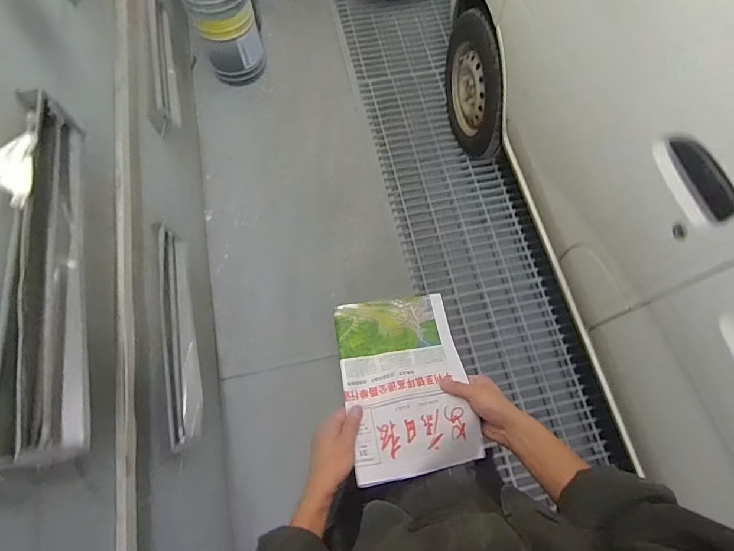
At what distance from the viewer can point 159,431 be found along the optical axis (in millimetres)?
964

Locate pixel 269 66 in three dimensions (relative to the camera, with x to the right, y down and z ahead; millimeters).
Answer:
(-485, -1035, 2019)

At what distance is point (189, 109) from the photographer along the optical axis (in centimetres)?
179.1

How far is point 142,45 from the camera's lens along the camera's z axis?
53.24 inches

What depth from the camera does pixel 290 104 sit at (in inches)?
77.08

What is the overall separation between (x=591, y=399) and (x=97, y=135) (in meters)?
1.728

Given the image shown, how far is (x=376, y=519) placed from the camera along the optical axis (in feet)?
1.532

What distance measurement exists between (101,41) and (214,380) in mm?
1083

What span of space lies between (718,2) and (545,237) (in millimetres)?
725

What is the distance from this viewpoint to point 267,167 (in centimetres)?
185.5

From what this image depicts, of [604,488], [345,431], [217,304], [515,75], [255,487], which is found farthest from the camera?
[217,304]

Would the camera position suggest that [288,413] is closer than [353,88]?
Yes

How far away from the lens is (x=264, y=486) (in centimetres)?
141.2

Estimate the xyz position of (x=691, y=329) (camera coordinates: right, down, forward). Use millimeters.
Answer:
(614, 102, 771)

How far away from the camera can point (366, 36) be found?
2.006 metres

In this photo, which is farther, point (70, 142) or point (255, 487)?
point (255, 487)

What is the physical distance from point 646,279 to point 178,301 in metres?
1.182

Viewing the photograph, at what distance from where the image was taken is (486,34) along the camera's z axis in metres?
1.343

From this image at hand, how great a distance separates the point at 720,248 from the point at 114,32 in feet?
5.077

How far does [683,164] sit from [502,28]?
750 millimetres

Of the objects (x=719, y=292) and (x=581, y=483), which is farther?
(x=719, y=292)

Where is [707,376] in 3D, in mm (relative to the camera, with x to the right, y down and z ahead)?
(634, 189, 758)

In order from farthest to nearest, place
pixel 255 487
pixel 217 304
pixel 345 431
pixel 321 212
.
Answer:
1. pixel 321 212
2. pixel 217 304
3. pixel 255 487
4. pixel 345 431
